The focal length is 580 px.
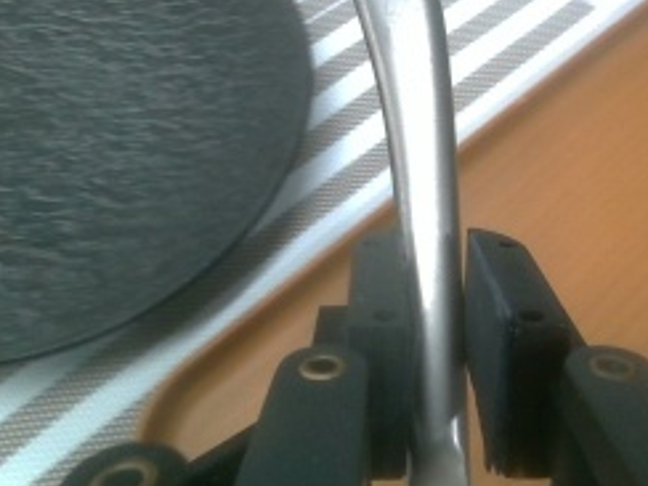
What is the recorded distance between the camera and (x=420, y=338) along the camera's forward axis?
0.089 m

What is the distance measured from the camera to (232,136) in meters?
0.215

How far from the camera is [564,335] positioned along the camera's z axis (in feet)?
0.235

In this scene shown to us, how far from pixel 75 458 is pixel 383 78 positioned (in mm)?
155

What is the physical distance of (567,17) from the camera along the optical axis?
25.2 cm

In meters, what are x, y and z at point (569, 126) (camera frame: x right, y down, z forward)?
(0.099, -0.047, 0.223)

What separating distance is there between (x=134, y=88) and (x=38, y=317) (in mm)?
96

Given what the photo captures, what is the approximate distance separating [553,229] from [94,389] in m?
0.168

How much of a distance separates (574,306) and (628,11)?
0.448 feet

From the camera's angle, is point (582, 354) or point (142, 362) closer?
point (582, 354)

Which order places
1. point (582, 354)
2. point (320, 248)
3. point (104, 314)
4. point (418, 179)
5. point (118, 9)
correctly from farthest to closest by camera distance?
1. point (118, 9)
2. point (320, 248)
3. point (104, 314)
4. point (418, 179)
5. point (582, 354)

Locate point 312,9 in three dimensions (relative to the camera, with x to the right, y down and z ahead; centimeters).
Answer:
(-0.5, -10.4, 25.7)

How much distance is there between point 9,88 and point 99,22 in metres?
0.044

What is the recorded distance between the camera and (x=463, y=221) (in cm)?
20.8

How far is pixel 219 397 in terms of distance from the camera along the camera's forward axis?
188 mm

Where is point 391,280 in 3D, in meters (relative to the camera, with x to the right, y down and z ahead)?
(0.010, 0.006, 0.086)

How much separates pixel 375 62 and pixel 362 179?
11.8cm

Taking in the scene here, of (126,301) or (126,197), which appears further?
(126,197)

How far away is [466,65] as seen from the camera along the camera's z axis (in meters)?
0.242

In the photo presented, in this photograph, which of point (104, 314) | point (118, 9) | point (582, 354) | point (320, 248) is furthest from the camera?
point (118, 9)

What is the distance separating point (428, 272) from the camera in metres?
0.091

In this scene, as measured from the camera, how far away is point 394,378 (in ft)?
0.248

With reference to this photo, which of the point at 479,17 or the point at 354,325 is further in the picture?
the point at 479,17
